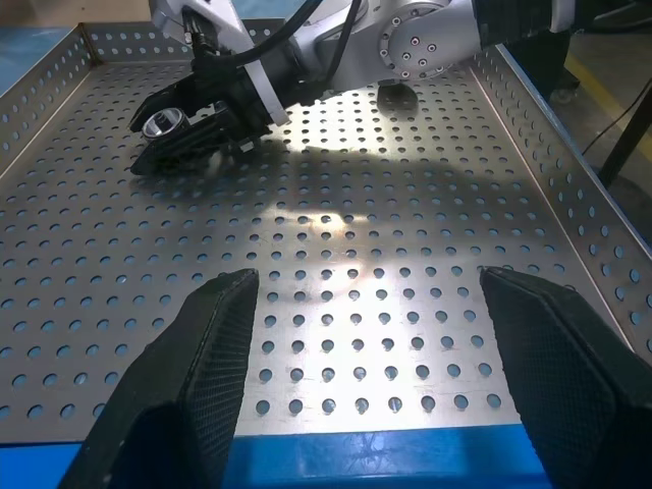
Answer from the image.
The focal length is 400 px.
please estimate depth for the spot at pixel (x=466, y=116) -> 33.8 cm.
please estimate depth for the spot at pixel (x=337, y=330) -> 20.6 cm.
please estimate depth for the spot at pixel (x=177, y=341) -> 7.0 cm.
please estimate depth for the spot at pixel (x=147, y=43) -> 41.2 cm.
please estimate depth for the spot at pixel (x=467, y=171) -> 29.1 cm.
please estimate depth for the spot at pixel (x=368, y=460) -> 12.1 cm.
